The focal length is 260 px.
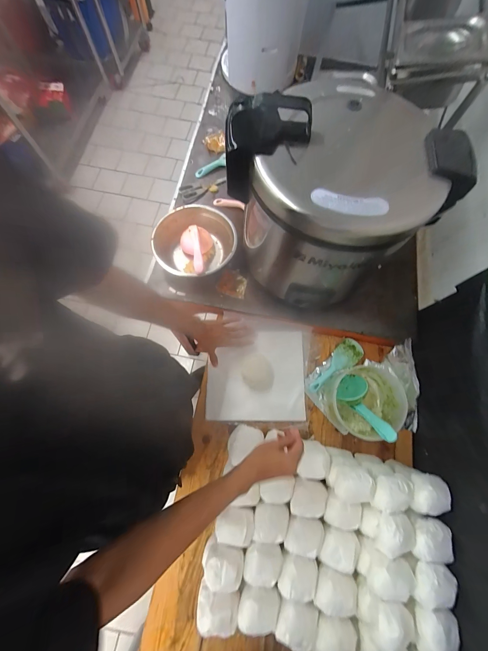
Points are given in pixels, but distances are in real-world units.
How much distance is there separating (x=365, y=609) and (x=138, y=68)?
306.0 centimetres

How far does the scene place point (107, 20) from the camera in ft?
5.659

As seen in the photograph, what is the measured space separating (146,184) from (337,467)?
202.9 centimetres

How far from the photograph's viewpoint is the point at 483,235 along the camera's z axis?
588 millimetres

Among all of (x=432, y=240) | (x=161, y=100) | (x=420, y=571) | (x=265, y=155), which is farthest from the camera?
(x=161, y=100)

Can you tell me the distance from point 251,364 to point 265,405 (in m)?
0.115

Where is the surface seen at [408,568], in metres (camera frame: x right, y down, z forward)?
(0.329, 0.486, 0.518)

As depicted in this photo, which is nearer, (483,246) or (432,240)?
(483,246)

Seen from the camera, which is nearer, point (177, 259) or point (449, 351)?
point (449, 351)

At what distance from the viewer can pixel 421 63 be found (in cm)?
51.2

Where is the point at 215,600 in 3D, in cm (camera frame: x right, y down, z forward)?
(-5.7, 54.2, 51.4)

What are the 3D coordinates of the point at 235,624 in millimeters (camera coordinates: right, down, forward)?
(-16, 587, 512)

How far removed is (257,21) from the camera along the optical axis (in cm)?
80.1

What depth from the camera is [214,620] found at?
505mm

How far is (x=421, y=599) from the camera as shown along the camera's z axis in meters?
0.501

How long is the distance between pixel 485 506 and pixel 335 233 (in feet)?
1.862

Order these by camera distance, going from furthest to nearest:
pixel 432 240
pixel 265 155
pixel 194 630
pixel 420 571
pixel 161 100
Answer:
pixel 161 100, pixel 432 240, pixel 194 630, pixel 420 571, pixel 265 155

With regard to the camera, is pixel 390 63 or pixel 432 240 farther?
pixel 432 240

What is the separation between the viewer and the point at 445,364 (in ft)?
2.142

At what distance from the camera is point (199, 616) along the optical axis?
1.680 feet

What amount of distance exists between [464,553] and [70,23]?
118.29 inches

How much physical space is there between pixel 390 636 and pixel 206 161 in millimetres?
1264

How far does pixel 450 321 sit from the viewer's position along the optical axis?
0.689 metres
